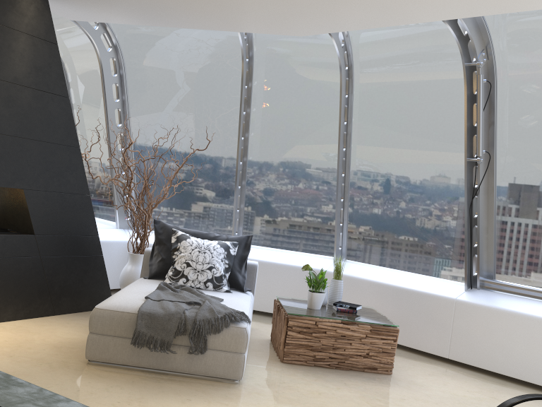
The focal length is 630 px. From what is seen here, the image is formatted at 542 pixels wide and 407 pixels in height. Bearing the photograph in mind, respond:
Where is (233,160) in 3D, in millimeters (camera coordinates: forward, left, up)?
(7508, 455, 513)

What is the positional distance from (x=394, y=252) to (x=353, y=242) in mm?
543

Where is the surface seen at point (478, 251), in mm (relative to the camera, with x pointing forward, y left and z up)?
(6107, -1995, -466)

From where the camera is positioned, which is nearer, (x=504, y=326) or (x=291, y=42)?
(x=504, y=326)

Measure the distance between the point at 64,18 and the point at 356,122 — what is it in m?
3.39

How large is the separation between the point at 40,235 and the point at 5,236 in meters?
0.37

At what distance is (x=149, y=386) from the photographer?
4190mm

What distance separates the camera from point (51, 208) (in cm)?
565

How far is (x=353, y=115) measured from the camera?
704 cm

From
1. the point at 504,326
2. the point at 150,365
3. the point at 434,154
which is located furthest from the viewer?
the point at 434,154

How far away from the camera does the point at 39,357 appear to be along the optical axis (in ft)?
14.7

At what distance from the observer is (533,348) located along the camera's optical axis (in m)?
5.52

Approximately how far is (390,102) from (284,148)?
1.36 meters

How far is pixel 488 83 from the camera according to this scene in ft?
19.2

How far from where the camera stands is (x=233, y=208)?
7362 mm

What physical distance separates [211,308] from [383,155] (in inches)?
123

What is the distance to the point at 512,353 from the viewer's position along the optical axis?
5641 millimetres

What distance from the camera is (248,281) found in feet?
20.6

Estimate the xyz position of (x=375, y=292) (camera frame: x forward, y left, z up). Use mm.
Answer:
(6623, -1092, -930)

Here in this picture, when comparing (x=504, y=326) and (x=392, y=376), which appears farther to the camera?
(x=504, y=326)

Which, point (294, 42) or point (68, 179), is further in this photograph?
point (294, 42)

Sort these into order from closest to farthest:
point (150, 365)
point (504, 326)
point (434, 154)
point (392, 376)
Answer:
point (150, 365) → point (392, 376) → point (504, 326) → point (434, 154)

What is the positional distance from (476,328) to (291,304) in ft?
5.69
